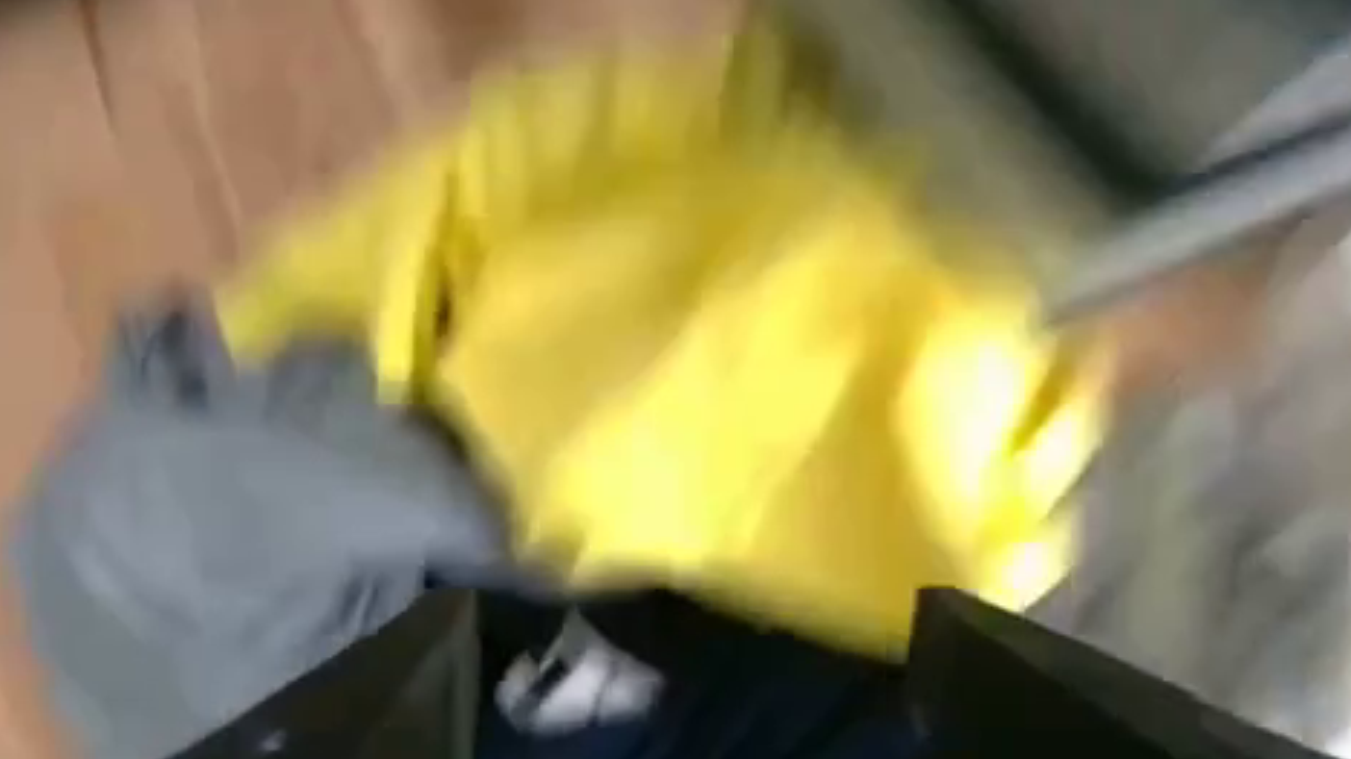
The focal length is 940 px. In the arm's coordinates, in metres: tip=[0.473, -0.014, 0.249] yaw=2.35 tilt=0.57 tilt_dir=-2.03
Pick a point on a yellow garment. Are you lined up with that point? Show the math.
Yellow garment: at (697, 376)
Going straight down, the gripper lands at: (786, 626)
Gap right in the image: about -0.022 m
Gap up in the image: about 0.071 m
Image right, in the arm's axes = (cos(yaw), sin(yaw)) = (cos(2.35), sin(2.35)) = (-0.703, 0.711)
Image up, in the arm's axes = (-sin(yaw), cos(yaw)) = (-0.711, -0.703)
Move = gap right * image right + gap up * image up = -0.022 * (-0.703, 0.711) + 0.071 * (-0.711, -0.703) = (-0.035, -0.066) m
Goal = tip + move = (0.473, -0.014) + (-0.035, -0.066) = (0.438, -0.080) m
Distance to move = sqrt((-0.035)^2 + (-0.066)^2) = 0.075 m
Lined up (within 0.02 m)? 0.075 >= 0.02, so no
